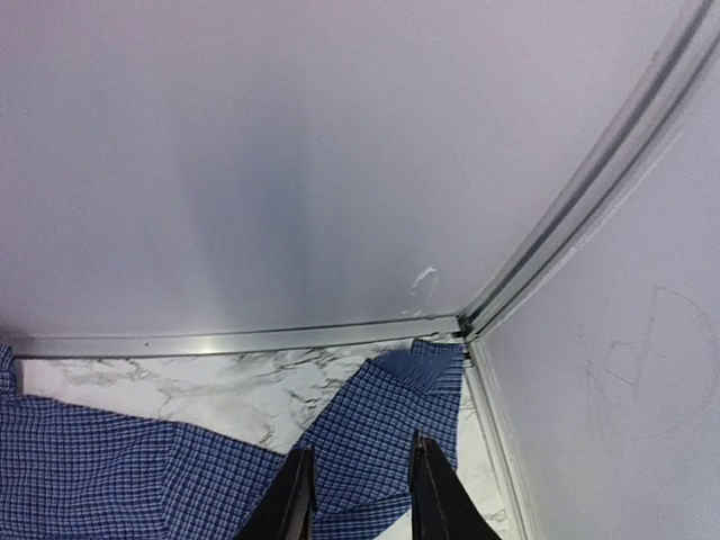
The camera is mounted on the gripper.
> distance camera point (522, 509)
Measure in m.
0.325 metres
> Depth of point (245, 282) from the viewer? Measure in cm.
32.1 centimetres
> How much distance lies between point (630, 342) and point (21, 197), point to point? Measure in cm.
47.8 centimetres
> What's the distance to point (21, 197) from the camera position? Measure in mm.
191 millimetres
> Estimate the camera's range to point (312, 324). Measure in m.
0.402 metres
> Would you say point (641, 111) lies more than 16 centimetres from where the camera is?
Yes
